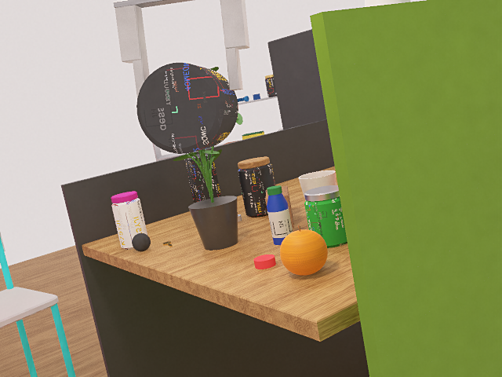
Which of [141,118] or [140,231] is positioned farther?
[140,231]

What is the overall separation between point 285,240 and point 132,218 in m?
0.534

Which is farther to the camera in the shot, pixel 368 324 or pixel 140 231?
pixel 140 231

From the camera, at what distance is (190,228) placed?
151.7cm

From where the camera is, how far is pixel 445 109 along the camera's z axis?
74.8 cm

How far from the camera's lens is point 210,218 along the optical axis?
4.033 ft

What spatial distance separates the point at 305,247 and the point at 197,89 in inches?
17.87

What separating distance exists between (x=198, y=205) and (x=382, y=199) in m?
0.639

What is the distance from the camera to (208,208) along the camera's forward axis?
1.222m

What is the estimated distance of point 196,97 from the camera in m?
0.562

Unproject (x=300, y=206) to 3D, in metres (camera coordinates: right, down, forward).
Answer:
(0.126, 0.048, 1.520)

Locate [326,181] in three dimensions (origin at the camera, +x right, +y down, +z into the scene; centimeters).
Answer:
(16.5, -1.6, 128.4)

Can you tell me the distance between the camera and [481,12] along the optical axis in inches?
30.84

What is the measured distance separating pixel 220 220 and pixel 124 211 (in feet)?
0.919

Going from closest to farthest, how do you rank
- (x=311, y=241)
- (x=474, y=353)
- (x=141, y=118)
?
(x=141, y=118)
(x=474, y=353)
(x=311, y=241)

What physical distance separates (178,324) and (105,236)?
353 mm

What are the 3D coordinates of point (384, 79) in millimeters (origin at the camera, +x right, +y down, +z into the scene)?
(155, -126, 683)

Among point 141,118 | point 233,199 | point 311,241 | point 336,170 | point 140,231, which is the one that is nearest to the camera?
point 141,118

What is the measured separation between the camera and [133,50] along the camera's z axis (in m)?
0.605

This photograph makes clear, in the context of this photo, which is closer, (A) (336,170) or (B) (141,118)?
(B) (141,118)

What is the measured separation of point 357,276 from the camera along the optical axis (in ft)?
2.246

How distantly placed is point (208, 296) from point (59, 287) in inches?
137.62

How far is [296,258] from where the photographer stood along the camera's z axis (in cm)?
95.1
